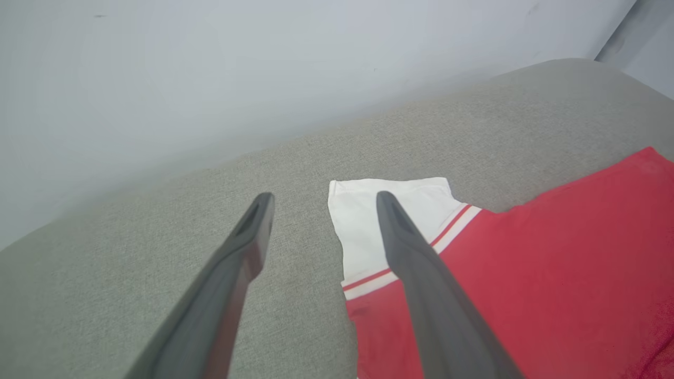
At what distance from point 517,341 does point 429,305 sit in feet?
0.720

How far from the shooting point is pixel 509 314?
0.220 m

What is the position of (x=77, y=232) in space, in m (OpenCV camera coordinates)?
(-0.334, 0.066, 0.313)

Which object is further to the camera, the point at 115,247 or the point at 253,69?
the point at 253,69

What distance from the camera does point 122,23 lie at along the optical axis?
32.9cm

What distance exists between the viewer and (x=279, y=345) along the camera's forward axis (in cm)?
21.7

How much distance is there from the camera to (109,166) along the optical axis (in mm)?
463

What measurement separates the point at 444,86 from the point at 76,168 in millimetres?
809

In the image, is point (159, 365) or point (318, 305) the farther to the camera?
point (318, 305)

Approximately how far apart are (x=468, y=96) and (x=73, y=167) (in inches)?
27.84

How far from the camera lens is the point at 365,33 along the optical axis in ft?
1.557

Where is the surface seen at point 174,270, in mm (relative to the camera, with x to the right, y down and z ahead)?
(-171, 95, 266)

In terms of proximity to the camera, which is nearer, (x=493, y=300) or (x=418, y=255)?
(x=418, y=255)

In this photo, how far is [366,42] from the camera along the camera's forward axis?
1.605 feet

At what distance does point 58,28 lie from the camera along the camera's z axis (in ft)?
0.997

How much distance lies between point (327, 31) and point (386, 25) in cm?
12.1

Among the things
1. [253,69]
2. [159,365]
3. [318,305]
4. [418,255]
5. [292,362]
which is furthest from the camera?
[253,69]

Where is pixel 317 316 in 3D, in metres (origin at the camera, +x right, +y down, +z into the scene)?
(-0.018, 0.123, 0.229)

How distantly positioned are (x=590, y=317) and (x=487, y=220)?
0.119 metres

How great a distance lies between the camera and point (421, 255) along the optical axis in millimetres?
73

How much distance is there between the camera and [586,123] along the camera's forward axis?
368mm

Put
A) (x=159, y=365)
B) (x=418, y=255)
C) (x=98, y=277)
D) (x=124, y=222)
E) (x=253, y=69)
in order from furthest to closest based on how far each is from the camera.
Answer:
(x=253, y=69) > (x=124, y=222) > (x=98, y=277) > (x=418, y=255) > (x=159, y=365)

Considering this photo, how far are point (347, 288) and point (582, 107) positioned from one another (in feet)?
1.538
